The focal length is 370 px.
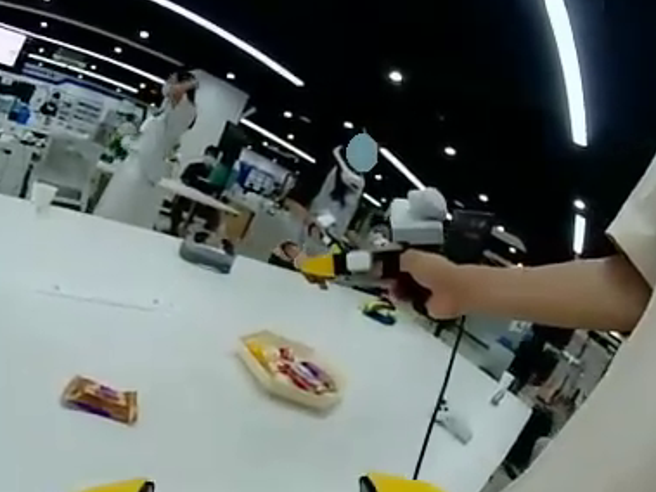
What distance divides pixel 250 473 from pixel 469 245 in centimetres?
203.0

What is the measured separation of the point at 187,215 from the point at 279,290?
317.4 centimetres

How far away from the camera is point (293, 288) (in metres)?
1.351

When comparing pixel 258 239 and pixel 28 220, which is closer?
pixel 28 220

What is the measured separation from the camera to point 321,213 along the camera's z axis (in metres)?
1.851

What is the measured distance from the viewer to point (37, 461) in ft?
0.632

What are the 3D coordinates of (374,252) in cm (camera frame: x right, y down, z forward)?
(5.8, 0.6, 45.1)

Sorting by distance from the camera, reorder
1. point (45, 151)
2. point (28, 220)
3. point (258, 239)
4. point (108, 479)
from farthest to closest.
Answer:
point (258, 239), point (45, 151), point (28, 220), point (108, 479)

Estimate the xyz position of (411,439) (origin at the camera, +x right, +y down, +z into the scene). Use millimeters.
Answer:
(173, 352, 617)

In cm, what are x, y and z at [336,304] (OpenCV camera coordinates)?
(3.6, 23.0, 146.4)

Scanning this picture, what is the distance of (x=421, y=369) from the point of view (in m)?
1.137

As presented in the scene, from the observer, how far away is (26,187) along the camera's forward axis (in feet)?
6.556

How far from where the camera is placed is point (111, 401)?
30.3cm

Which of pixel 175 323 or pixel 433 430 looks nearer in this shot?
pixel 175 323

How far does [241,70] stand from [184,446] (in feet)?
20.088

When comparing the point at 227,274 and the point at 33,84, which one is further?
the point at 33,84

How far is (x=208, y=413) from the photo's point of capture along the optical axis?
1.318 feet

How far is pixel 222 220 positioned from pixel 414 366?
10.493ft

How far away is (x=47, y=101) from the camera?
449.3 cm

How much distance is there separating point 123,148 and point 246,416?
312.7 cm

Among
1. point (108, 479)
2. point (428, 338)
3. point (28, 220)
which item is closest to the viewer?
point (108, 479)

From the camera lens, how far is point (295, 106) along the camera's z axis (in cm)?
587.4

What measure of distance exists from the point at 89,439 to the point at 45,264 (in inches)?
17.11
